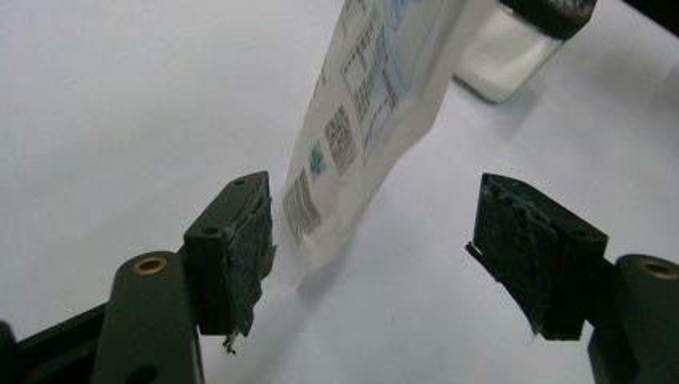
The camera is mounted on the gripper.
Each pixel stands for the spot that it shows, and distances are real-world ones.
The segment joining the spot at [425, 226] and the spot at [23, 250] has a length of 19.3 cm.
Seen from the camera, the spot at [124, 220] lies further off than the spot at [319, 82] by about 2.3 cm.
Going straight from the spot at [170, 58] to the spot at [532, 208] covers 21.8 cm.
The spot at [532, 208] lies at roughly 8.3 cm from the camera.
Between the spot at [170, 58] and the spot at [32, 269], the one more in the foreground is the spot at [32, 269].
